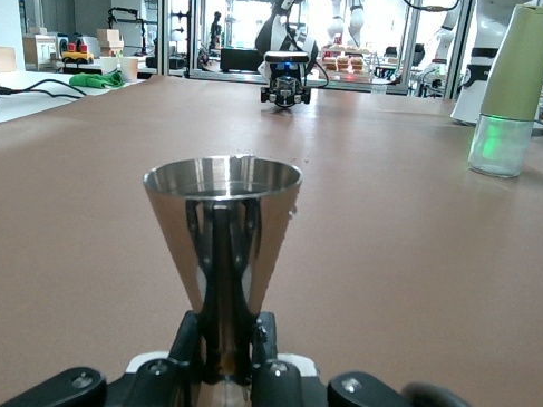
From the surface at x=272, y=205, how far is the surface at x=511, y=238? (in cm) Best guess: 37 centimetres.
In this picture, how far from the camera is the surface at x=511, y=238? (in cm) 41 centimetres from the camera.
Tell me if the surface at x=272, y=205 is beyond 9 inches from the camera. no
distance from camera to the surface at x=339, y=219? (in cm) Roughly 42 centimetres.
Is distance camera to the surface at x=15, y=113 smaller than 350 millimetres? no
